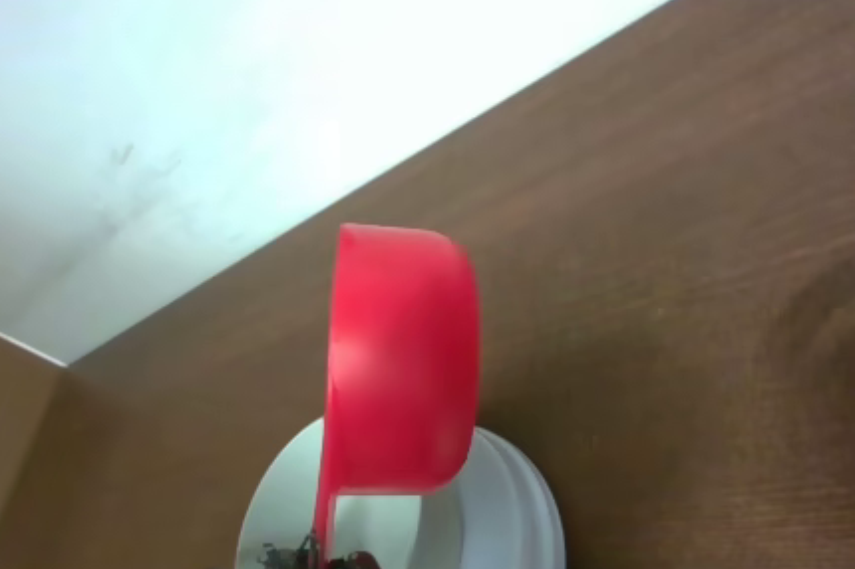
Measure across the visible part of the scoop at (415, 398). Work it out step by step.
True size ≈ 2.6 cm
Edges: (328, 391), (477, 403)
Apparent size = √((477 − 328)² + (403 − 391)²) = 149 px
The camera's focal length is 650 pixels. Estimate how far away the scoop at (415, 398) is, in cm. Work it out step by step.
Distance from the camera = focal length × true size ÷ apparent size = 650 × 2.6 ÷ 149 = 11.3 cm
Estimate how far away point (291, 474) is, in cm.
34.5
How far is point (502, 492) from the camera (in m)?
0.294
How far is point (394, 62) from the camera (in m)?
0.514
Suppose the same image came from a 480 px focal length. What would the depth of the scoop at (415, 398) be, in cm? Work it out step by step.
Distance from the camera = focal length × true size ÷ apparent size = 480 × 2.6 ÷ 149 = 8.4 cm
